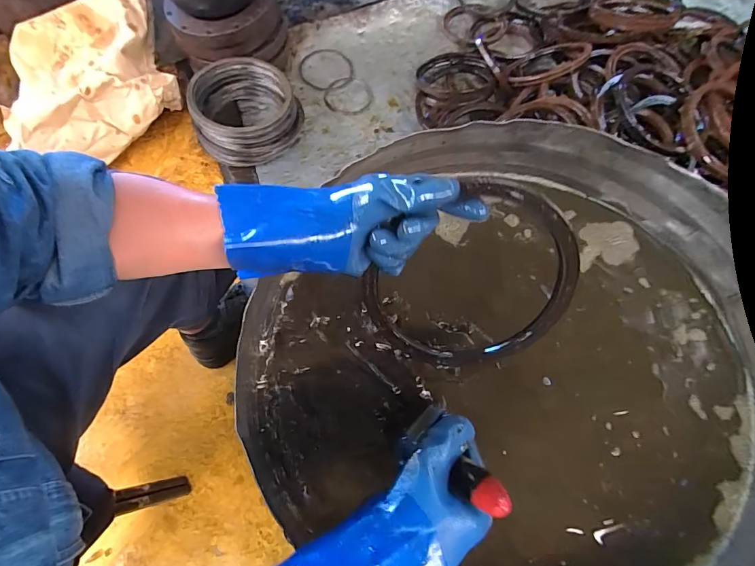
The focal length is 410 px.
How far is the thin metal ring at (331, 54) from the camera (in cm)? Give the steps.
Edge pixels: (297, 69), (355, 69)
Real size: about 14.4 cm
Size in the image = 355 - 297 = 58 px
Depth = focal length * real size / size in the image = 410 * 14.4 / 58 = 101.8 cm
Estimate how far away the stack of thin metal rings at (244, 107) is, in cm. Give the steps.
Edge pixels: (188, 113), (303, 113)
Real size: about 25.3 cm
Size in the image = 303 - 188 = 115 px
Depth = focal length * real size / size in the image = 410 * 25.3 / 115 = 90.2 cm
